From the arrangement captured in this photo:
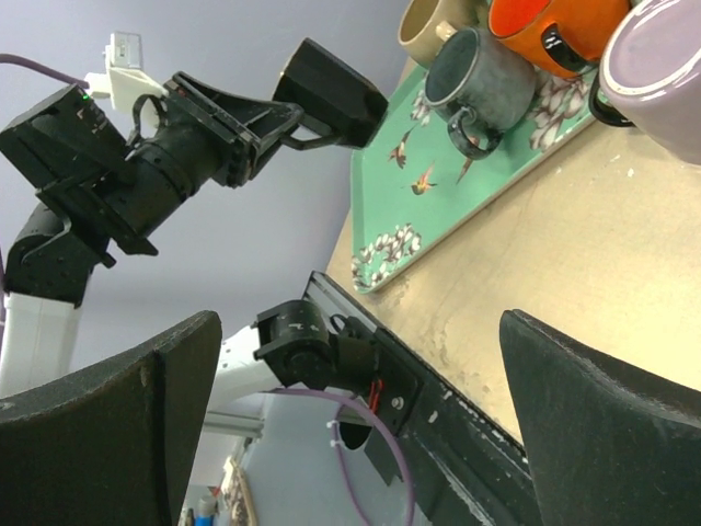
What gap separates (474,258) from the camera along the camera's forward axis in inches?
19.27

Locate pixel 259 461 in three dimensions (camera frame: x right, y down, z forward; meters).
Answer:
(-0.158, 0.343, 0.819)

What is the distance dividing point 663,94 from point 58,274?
442 millimetres

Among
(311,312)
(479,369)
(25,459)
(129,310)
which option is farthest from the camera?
(129,310)

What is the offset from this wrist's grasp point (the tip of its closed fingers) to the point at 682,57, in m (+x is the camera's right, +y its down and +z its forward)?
(0.180, -0.131, 0.105)

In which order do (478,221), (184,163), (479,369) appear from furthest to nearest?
(478,221)
(479,369)
(184,163)

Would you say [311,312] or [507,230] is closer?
[507,230]

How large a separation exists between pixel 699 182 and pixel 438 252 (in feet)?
0.897

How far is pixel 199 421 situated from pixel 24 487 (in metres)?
0.067

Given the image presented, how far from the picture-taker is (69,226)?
378mm

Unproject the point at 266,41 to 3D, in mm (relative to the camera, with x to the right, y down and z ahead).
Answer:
(-124, -330, 713)

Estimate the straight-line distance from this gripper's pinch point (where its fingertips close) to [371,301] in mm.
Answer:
504

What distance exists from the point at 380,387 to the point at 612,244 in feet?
0.989

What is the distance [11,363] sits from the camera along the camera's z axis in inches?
15.60

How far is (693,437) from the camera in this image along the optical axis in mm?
60

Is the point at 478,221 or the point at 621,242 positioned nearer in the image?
the point at 621,242

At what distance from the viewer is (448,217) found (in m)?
0.544

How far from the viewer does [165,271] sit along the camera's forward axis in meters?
0.754

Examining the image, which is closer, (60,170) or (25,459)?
(25,459)

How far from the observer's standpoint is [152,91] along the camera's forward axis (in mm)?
415

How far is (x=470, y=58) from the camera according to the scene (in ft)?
1.414

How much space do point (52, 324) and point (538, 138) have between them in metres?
0.464

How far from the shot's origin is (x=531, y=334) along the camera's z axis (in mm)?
121

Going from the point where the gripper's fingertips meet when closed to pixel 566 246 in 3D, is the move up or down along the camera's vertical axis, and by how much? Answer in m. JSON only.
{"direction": "up", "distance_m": 0.032}

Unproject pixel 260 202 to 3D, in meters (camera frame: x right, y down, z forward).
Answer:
(-0.145, -0.098, 0.775)

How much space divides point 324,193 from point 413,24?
12.22 inches

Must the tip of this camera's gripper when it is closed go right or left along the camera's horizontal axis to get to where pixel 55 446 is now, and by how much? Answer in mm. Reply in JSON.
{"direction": "left", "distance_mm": 47}
